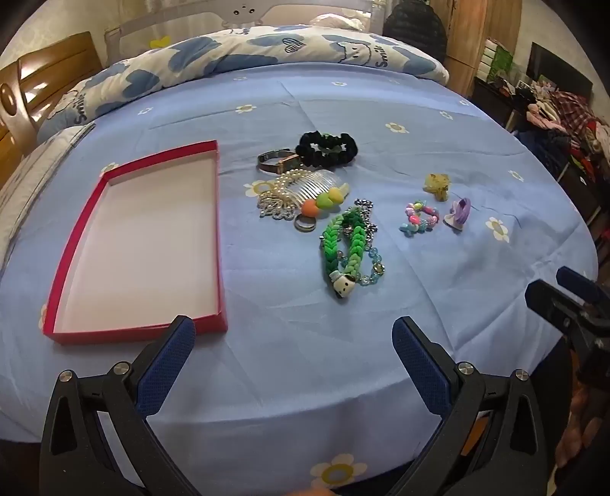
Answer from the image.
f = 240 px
The depth of the spot at (x=338, y=167) is 0.311m.
The depth offset of the spot at (x=366, y=206) relative to the spot at (x=296, y=367) is 0.108m.
In the real scene, the spot at (x=480, y=255) and the spot at (x=390, y=295) are separated by 0.143m, point to point.
The estimated depth of the spot at (x=390, y=295) from the camera is 0.190m.
The 3D distance between the spot at (x=338, y=167) and the spot at (x=273, y=181) comes to 0.096m.
